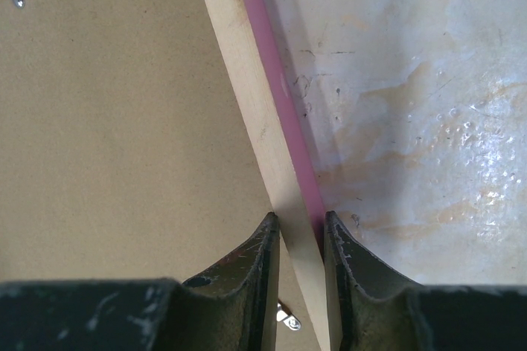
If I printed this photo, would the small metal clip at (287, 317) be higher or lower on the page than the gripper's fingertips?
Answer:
The small metal clip at (287, 317) is lower in the photo.
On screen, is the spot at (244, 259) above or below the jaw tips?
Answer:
In the camera image, the spot at (244, 259) is below the jaw tips.
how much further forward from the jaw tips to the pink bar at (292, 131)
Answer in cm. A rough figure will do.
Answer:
2 centimetres more.
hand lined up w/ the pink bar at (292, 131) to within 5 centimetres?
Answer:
Yes.
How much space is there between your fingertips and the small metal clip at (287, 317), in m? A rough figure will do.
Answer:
Around 0.06 metres to the small metal clip at (287, 317).
